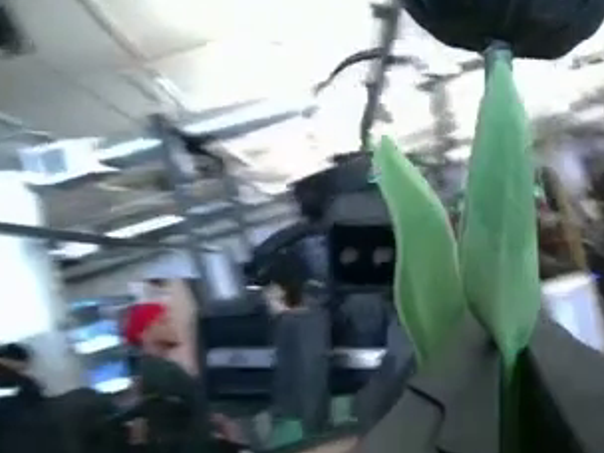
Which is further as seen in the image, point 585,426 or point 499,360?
point 499,360

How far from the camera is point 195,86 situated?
465.5cm

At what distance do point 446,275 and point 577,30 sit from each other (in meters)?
0.043

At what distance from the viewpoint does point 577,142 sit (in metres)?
5.060

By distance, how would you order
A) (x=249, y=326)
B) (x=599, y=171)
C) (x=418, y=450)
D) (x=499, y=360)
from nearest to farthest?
(x=418, y=450)
(x=499, y=360)
(x=249, y=326)
(x=599, y=171)

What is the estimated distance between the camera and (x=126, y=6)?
3659 mm

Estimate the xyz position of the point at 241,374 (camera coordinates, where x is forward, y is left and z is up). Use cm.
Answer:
(36.4, 3.1, -8.1)

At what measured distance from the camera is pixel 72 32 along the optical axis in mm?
3769

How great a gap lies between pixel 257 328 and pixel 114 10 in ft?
11.926

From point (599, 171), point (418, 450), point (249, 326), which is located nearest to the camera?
point (418, 450)

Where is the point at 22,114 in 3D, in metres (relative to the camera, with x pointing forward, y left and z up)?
(4.460, 1.713, 0.705)

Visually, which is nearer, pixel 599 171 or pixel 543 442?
pixel 543 442

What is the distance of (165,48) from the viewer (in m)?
4.139

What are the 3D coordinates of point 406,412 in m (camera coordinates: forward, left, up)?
(0.070, -0.012, -0.020)

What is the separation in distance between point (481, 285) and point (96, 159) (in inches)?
203.42

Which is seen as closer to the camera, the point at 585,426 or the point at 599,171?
the point at 585,426

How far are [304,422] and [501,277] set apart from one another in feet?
0.907

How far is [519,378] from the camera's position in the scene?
3.18 inches

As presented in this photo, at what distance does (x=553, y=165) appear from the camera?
5161 mm

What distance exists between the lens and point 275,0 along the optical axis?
12.448ft

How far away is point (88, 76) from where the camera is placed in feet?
13.930

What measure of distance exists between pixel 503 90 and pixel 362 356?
0.896ft
